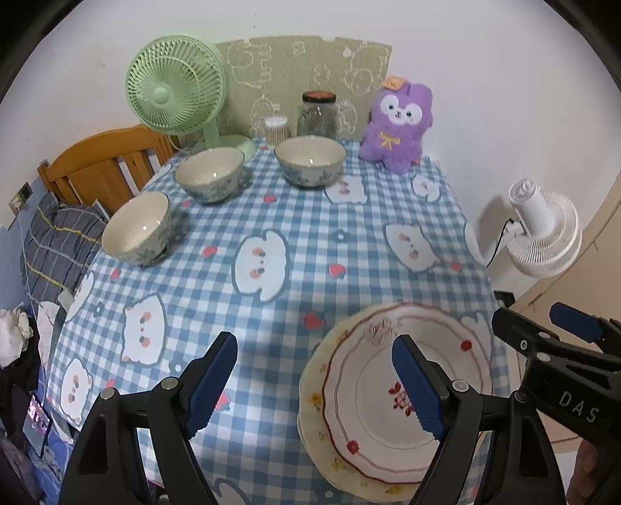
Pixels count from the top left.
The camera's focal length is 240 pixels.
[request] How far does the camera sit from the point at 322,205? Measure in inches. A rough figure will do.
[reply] It's roughly 15 in from the lens.
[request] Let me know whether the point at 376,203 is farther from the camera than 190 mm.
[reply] yes
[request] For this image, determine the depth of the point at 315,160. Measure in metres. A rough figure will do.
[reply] Around 0.42 m.
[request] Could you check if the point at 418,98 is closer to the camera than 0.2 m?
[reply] no
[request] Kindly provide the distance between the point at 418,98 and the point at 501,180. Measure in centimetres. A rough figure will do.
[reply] Straight line: 42 cm.
